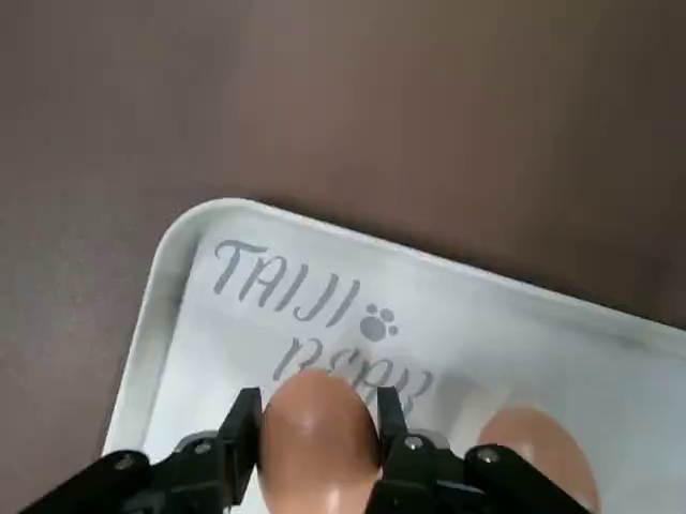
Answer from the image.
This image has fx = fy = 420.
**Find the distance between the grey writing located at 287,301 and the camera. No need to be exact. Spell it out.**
one hundred seventy-eight millimetres

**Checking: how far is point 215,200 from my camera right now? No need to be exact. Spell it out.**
one hundred sixty-eight millimetres

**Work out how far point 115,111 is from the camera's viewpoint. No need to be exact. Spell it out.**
one hundred eighty-three millimetres

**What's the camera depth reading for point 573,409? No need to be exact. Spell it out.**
one hundred seventy-six millimetres

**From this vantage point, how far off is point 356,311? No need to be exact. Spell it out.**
one hundred seventy-seven millimetres

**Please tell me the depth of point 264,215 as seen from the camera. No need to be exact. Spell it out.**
one hundred seventy-two millimetres

